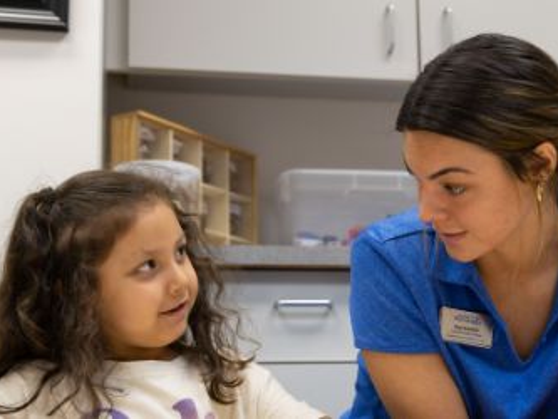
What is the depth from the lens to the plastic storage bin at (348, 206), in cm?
238.9
